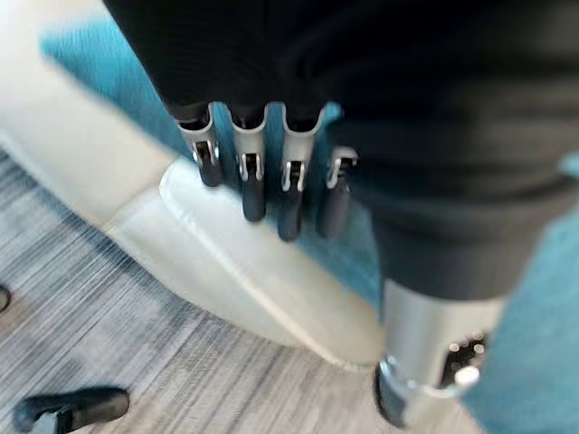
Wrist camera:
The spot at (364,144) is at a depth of 2.3 inches.
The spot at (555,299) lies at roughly 4.2 inches from the camera.
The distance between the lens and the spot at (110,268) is 21.9 inches.
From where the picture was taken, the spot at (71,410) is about 19.6 inches away.
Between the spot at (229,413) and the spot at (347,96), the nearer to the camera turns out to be the spot at (347,96).
